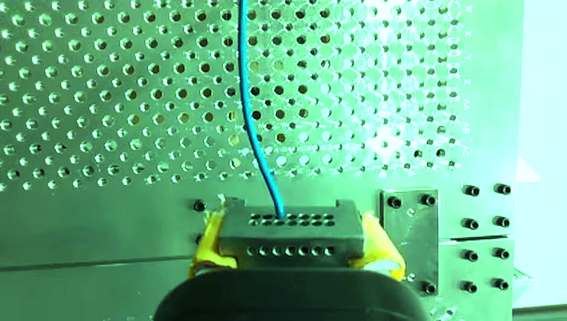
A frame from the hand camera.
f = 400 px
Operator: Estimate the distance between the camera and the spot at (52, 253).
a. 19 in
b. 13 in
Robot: b
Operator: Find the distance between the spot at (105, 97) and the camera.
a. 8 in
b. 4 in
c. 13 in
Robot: c
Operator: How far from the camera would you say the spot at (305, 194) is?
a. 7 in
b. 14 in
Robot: b
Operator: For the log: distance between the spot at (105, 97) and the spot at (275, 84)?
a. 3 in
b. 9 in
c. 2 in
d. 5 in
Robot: d
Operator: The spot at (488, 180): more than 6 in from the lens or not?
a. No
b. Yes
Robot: b
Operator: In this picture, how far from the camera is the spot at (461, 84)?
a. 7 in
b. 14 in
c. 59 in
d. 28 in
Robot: b
